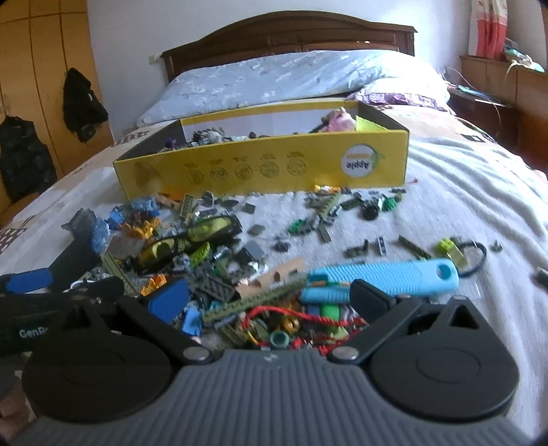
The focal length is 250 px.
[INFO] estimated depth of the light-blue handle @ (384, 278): 19cm
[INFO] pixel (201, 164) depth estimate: 39cm
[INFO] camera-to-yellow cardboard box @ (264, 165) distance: 38cm
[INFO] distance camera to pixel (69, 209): 49cm
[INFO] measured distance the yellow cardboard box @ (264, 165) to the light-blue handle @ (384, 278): 25cm
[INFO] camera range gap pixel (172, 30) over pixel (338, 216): 137cm
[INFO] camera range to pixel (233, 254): 28cm
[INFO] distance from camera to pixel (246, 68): 157cm
